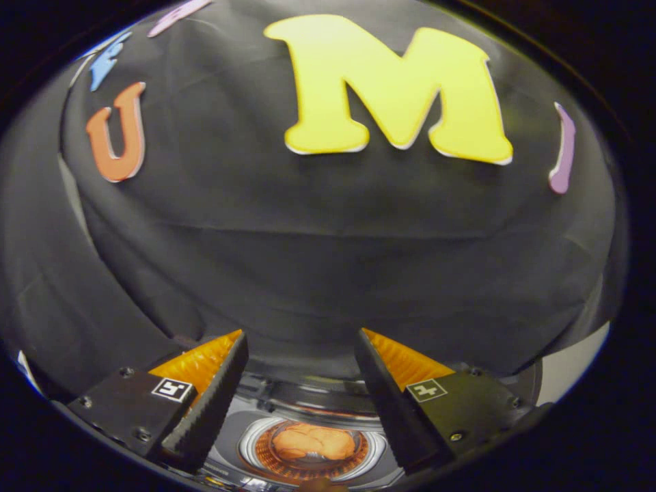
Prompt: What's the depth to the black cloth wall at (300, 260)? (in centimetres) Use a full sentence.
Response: The distance from the camera to the black cloth wall at (300, 260) is 44 centimetres.

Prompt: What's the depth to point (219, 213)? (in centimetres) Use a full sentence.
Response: The distance from the camera to point (219, 213) is 41 centimetres.

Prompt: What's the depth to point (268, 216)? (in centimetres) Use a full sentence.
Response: The distance from the camera to point (268, 216) is 39 centimetres.

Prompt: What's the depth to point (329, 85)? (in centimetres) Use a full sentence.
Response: The distance from the camera to point (329, 85) is 23 centimetres.

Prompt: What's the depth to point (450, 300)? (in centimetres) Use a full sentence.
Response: The distance from the camera to point (450, 300) is 43 centimetres.

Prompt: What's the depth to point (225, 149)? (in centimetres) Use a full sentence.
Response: The distance from the camera to point (225, 149) is 32 centimetres.

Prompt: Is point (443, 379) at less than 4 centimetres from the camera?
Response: No.

